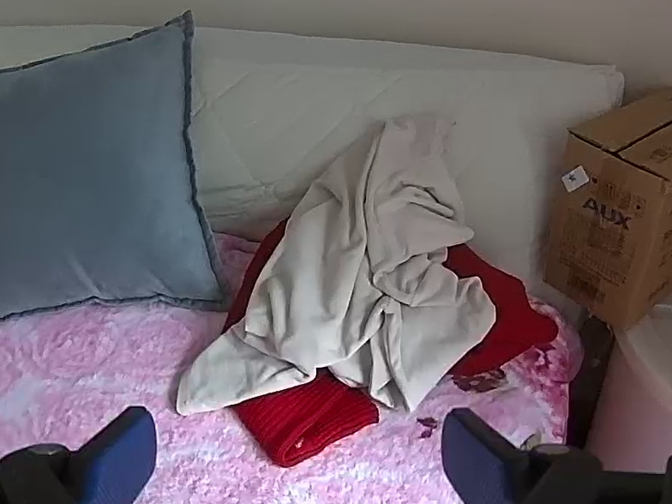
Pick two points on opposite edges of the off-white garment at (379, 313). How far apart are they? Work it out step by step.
Physical span ≈ 24.2 cm
Opposite edges: (278, 245), (454, 363)
Apparent span = √((454 - 278)² + (363 - 245)²) = 212 px
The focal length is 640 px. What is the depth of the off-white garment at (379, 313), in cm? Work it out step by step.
Depth = focal length × physical span / apparent span = 640 × 24.2 / 212 = 73.1 cm
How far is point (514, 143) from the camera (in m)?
0.76
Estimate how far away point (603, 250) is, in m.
0.69
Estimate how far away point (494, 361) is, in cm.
68.8
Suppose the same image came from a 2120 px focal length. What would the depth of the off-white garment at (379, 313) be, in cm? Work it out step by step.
Depth = focal length × physical span / apparent span = 2120 × 24.2 / 212 = 242.0 cm
